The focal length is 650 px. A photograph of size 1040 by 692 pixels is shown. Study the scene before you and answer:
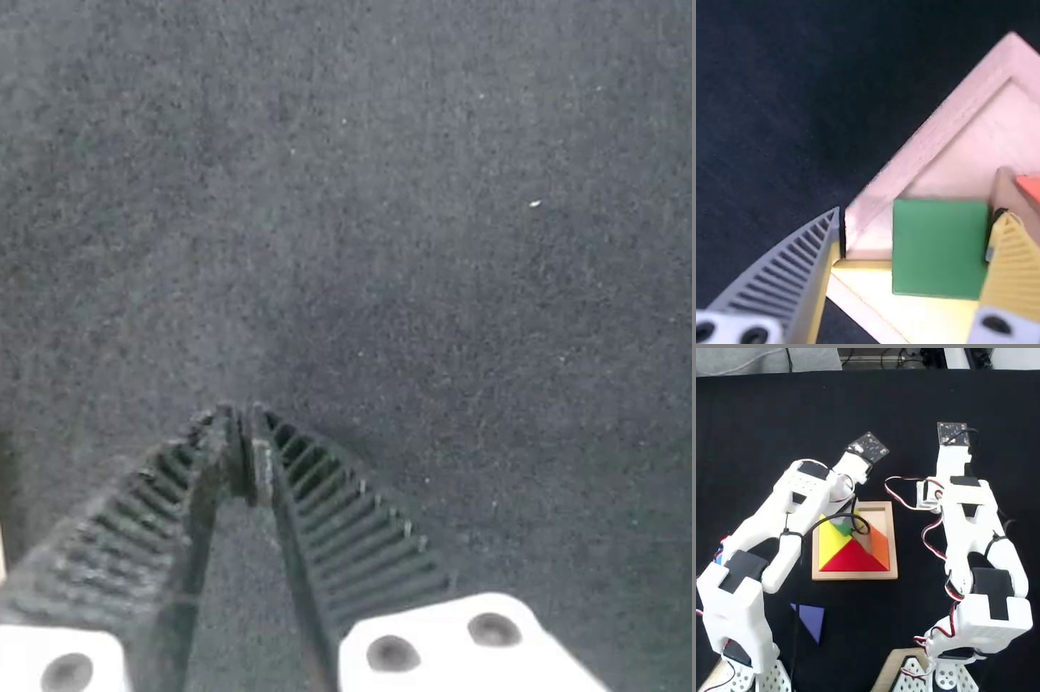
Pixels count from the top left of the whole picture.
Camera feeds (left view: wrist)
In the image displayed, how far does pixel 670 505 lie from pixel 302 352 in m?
0.084

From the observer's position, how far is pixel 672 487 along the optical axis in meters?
0.144

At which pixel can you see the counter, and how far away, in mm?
(417, 215), 136 mm

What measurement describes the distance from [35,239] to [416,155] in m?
0.080

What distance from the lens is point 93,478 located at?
0.449ft

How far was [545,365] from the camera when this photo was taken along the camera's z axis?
140 mm

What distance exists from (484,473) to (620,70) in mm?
87

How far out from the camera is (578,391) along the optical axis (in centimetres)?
14.1

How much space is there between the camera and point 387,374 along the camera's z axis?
13.8cm

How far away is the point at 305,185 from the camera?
0.134 meters

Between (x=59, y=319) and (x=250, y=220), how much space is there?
0.045m

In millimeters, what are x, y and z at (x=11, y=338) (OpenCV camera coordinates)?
(-70, -2, 133)

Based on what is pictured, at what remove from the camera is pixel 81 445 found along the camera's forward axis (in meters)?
0.136

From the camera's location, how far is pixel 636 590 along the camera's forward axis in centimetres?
14.6

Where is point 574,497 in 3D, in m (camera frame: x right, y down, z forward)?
(0.048, 0.032, 0.143)
